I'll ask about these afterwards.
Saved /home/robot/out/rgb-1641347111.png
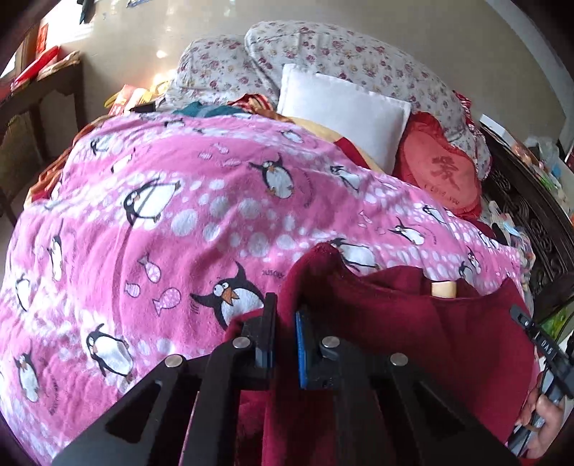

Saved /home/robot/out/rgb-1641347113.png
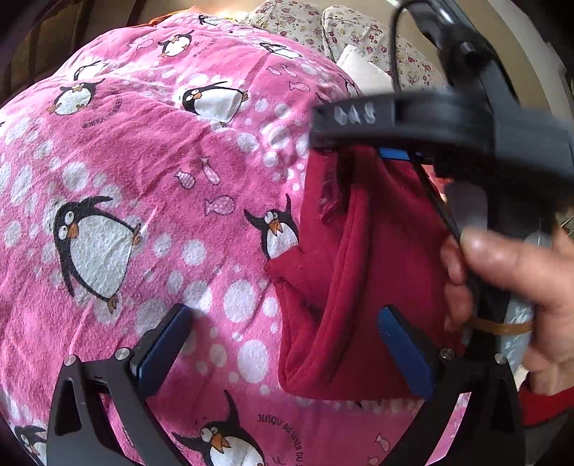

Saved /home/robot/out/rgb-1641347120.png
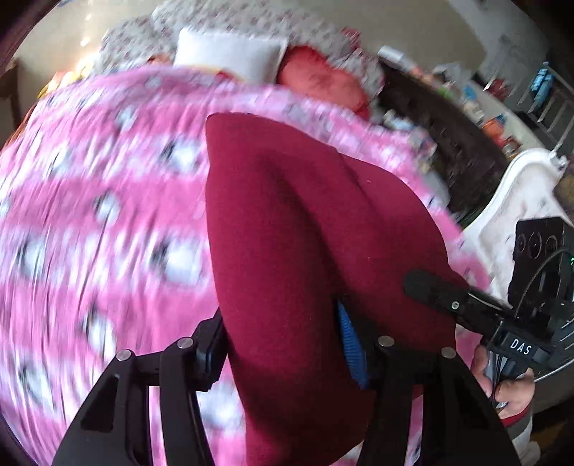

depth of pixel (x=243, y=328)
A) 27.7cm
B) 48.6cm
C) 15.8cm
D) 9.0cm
D)
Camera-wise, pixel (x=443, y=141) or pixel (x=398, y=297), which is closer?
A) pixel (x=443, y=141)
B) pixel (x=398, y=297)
B)
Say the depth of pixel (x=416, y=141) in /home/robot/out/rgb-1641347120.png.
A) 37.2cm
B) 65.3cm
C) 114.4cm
B)
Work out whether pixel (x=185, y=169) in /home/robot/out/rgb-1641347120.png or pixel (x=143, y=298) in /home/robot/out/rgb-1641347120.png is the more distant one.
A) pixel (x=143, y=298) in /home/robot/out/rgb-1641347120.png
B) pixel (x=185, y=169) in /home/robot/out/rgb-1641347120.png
B)
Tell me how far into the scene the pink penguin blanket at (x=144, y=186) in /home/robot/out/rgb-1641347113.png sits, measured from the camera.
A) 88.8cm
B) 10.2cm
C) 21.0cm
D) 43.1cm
B)
